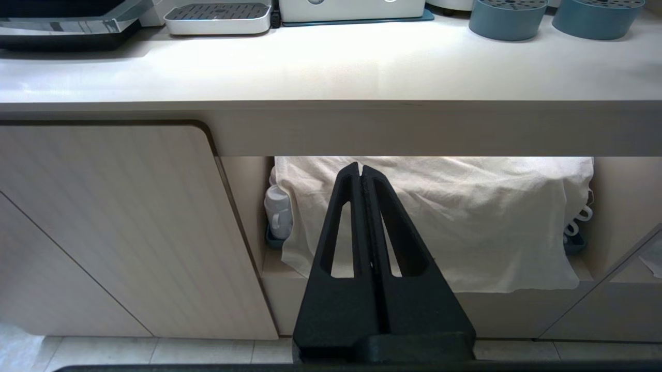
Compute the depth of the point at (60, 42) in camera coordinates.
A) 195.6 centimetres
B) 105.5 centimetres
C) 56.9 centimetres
C)
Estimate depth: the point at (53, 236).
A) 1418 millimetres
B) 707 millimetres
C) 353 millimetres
B)
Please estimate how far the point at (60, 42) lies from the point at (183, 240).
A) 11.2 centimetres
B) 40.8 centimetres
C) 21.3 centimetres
B)
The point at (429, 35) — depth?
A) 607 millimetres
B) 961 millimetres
A)
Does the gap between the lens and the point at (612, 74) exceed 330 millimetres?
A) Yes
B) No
A)
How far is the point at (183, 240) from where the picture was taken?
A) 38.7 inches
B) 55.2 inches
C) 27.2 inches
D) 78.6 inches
C)
